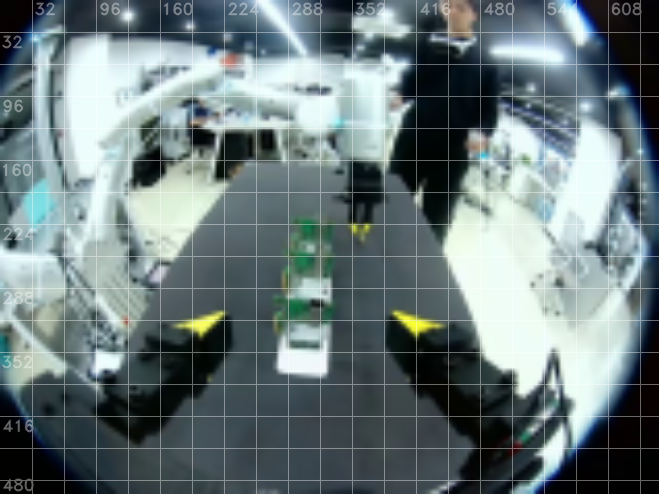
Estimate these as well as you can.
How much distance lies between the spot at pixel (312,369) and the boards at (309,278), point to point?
0.15 meters
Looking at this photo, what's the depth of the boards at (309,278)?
0.30 meters
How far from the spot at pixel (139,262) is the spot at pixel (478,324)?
2.49 meters
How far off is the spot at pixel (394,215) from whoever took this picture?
0.63 meters
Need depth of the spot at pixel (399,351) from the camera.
0.10 meters
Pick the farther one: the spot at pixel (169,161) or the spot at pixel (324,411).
the spot at pixel (169,161)
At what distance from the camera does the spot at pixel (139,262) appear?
1.21 meters
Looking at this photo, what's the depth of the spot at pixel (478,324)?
1.14 meters
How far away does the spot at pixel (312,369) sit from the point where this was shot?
0.29 meters
